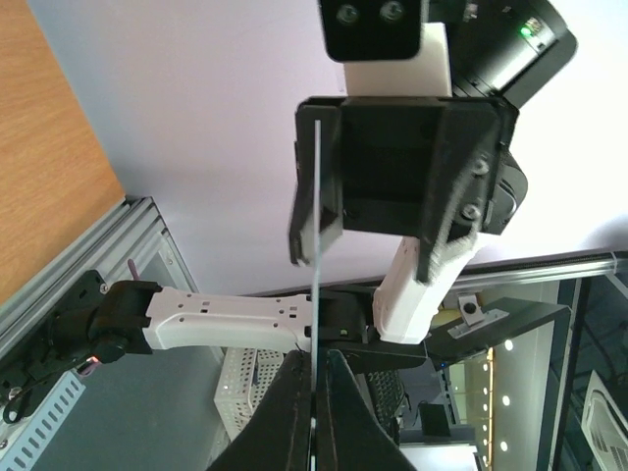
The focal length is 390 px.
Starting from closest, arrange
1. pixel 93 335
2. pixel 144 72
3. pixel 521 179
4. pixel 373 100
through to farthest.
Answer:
1. pixel 373 100
2. pixel 521 179
3. pixel 93 335
4. pixel 144 72

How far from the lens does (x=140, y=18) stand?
57.1 cm

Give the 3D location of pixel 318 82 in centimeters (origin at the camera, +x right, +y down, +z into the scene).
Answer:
(1.2, -23.5, 60.2)

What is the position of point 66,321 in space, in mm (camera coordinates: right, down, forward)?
(-307, 111, 477)

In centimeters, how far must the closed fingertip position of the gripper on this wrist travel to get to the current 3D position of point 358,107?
12.4

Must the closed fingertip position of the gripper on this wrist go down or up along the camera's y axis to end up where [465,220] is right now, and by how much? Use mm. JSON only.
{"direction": "up", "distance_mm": 39}

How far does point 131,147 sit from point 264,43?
305 mm

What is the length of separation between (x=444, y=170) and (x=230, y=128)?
0.567 m

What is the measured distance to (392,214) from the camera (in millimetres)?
199

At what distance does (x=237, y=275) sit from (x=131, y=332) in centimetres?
40.2

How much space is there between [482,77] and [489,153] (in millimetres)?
87

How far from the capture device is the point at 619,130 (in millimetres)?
582

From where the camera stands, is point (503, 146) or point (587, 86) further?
point (587, 86)

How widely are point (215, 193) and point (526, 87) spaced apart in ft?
1.930

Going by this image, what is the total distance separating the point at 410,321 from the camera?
1.326 feet

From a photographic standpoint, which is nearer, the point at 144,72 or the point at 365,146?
the point at 365,146

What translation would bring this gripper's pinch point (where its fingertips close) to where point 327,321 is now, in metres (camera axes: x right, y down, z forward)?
(0.018, 0.069, 0.352)

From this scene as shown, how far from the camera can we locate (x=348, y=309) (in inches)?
18.00

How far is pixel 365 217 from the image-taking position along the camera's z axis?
0.204 m

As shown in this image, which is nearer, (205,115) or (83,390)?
(83,390)

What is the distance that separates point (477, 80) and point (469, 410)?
390.8 centimetres

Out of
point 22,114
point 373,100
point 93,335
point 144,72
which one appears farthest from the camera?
point 144,72

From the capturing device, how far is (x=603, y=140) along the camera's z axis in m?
0.591

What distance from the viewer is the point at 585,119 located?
57.5 cm

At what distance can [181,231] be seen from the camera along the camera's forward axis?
786 mm

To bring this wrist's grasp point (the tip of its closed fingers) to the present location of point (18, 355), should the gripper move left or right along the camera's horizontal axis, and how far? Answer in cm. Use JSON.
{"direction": "left", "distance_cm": 33.6}

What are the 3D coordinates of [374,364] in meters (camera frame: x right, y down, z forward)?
(0.071, 0.148, 0.431)
